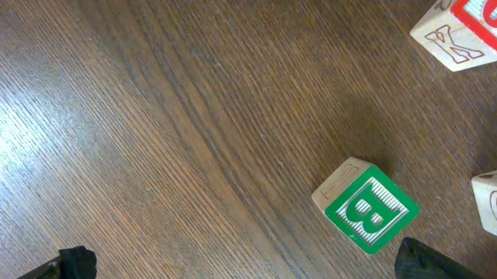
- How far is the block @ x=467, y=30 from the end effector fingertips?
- 13.2 cm
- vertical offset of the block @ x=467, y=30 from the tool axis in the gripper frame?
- 6.9 cm up
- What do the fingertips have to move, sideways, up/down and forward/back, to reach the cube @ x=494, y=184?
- 12.3 cm to the right / 0.2 cm up / 4.6 cm forward
